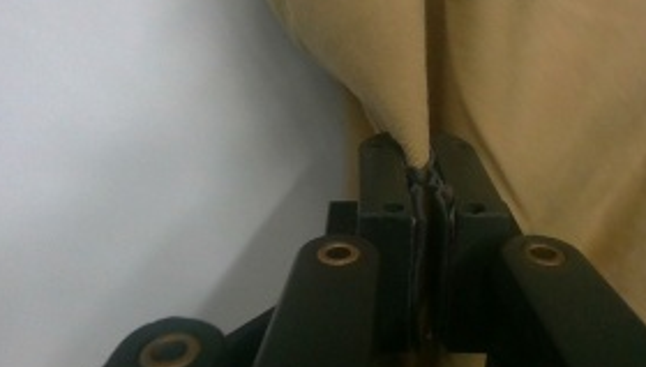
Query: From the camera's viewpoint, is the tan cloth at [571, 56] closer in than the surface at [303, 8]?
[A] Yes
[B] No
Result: [B]
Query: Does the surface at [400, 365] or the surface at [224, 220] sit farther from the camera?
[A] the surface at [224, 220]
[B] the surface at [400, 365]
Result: [A]
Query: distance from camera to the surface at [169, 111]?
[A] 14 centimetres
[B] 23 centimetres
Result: [A]
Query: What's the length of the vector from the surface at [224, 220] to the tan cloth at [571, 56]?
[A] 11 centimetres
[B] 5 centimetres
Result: [A]
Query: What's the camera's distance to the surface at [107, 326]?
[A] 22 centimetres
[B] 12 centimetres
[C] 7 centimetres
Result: [B]
